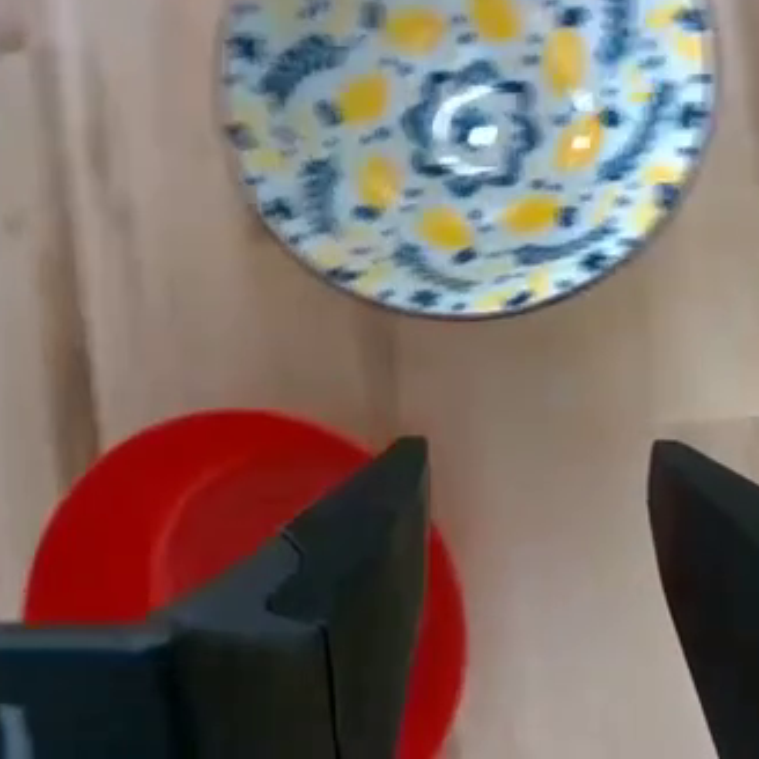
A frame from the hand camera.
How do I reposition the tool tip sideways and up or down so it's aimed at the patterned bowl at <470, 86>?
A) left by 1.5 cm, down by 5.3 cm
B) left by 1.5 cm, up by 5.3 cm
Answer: B
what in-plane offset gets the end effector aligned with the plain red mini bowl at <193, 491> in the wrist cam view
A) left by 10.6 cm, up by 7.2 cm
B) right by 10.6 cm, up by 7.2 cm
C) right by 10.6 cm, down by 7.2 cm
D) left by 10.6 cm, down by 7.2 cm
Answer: D
